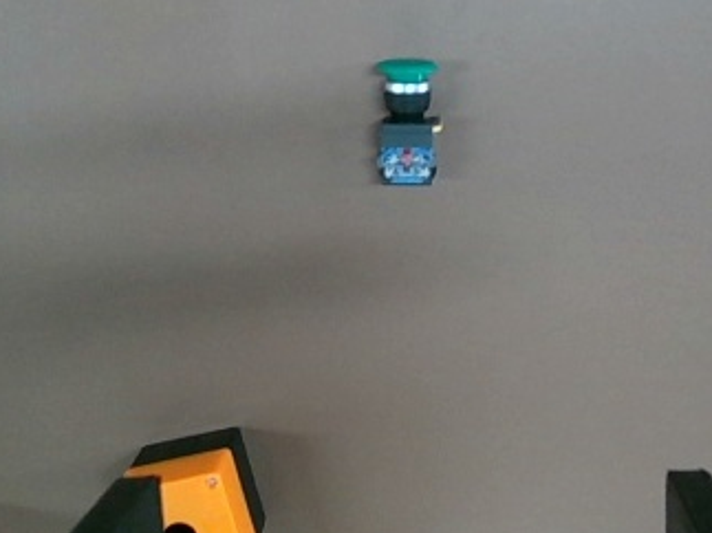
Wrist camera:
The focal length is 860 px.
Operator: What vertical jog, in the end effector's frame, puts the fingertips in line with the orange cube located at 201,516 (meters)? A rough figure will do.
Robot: 0.20 meters down
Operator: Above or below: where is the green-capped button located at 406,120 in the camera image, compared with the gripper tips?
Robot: above
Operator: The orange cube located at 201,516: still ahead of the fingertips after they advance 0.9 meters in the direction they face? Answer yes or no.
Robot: no
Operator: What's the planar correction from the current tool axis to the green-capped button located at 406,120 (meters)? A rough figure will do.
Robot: 0.03 meters left, 0.05 meters up
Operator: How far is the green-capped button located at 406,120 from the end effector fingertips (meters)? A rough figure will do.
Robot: 0.40 meters
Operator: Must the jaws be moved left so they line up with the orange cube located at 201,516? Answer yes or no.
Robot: yes
